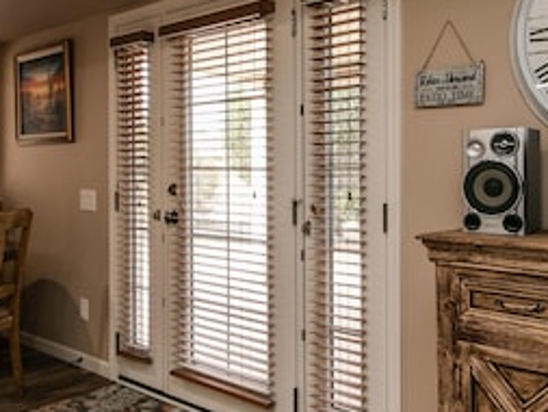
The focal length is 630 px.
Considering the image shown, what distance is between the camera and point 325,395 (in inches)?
110

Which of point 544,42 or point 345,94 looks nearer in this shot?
point 544,42

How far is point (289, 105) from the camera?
2853 millimetres

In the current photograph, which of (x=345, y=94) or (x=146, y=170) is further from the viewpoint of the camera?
(x=146, y=170)

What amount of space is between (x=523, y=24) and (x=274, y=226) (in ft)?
4.61

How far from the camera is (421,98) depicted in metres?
2.37

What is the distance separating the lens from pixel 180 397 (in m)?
3.50

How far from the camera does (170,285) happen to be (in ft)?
11.6

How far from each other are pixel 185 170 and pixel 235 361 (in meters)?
1.03

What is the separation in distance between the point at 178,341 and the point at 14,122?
2.32 meters

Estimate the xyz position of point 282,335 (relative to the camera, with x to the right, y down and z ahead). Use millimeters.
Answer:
(41, 593, 2957)

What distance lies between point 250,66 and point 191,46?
47cm

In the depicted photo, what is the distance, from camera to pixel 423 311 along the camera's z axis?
8.05 ft

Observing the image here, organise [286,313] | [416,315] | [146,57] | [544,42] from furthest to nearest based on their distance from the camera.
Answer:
[146,57] → [286,313] → [416,315] → [544,42]

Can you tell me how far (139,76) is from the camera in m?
3.64

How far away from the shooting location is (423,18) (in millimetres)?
2373

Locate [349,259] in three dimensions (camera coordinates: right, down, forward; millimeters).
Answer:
(322, 221, 2682)

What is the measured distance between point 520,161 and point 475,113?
0.41 meters

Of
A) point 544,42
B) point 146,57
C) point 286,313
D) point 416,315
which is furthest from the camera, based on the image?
point 146,57

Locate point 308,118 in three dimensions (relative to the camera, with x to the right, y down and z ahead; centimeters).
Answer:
(15, -39, 277)

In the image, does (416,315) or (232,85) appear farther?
(232,85)

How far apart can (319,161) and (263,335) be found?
90cm

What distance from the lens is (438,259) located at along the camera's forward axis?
1920 millimetres
